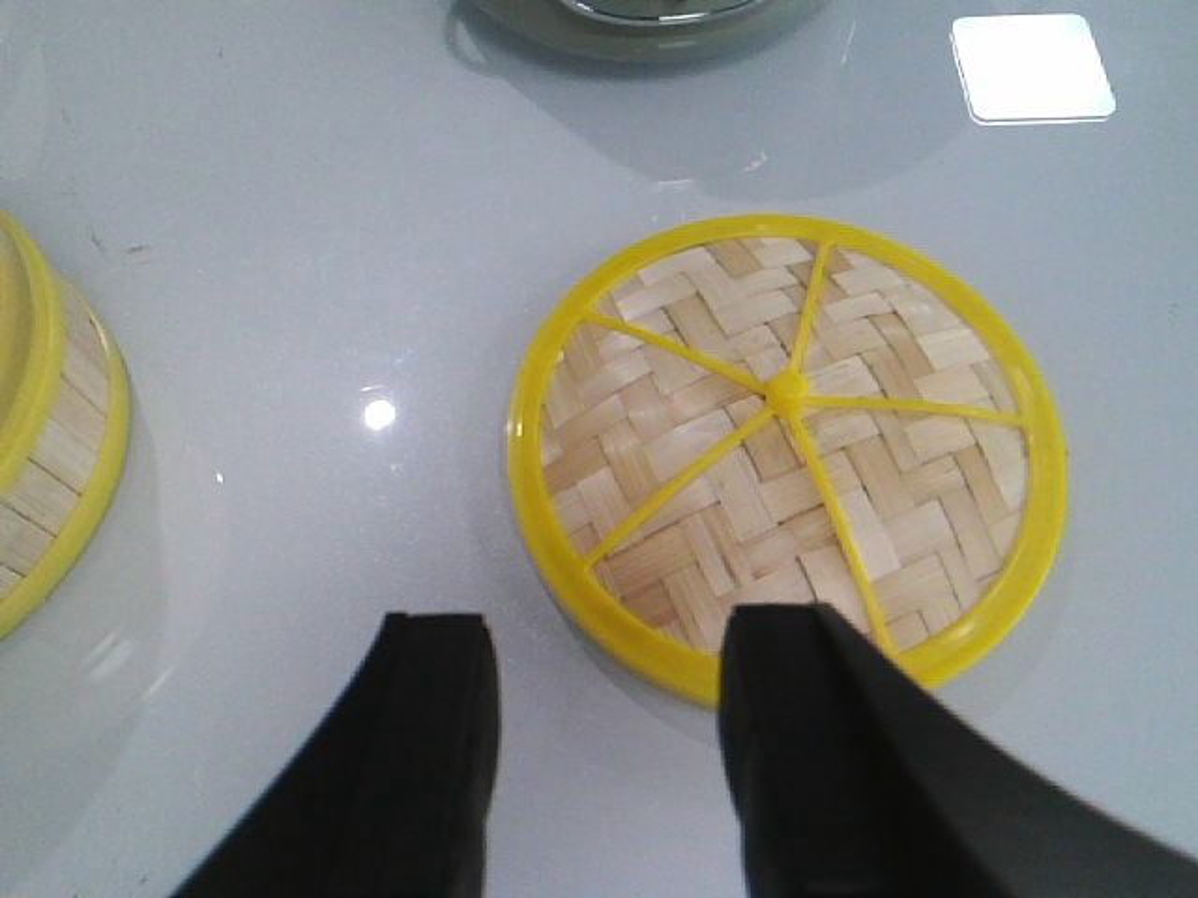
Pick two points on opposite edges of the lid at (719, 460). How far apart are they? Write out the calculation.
True size ≈ 22.0 cm
Endpoints: (509, 477), (1060, 433)
Size in pixels = sqrt((1060 - 509)^2 + (477 - 433)^2) = 553 px
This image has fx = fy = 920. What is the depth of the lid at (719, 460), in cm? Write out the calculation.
Distance = focal length * true size / size in pixels = 920 * 22.0 / 553 = 36.6 cm
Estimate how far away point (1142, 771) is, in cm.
32.7
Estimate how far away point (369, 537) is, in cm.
37.8
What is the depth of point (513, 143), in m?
0.480
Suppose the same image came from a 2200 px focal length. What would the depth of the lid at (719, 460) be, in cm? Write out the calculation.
Distance = focal length * true size / size in pixels = 2200 * 22.0 / 553 = 87.5 cm
